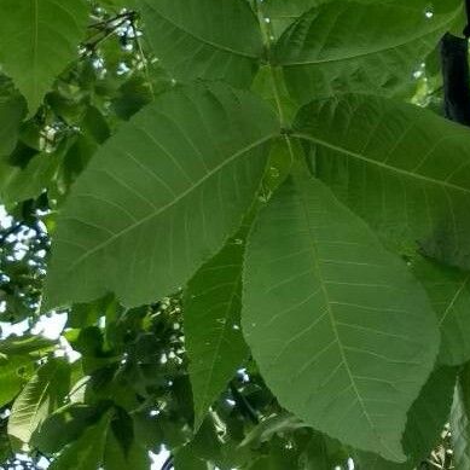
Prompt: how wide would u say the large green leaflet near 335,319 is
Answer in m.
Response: 0.09 m

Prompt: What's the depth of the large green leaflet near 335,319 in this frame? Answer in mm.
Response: 783 mm

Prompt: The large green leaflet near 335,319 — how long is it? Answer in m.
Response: 0.15 m

